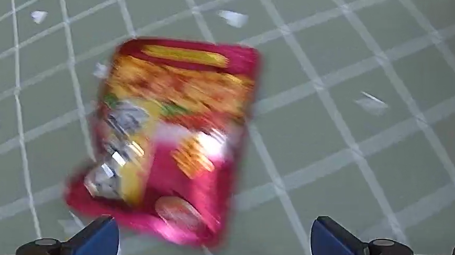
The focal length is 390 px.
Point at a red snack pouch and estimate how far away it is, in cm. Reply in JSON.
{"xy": [174, 104], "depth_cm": 23.4}
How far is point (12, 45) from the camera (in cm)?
30.5
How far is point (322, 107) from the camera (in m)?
0.234
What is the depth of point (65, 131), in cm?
25.7
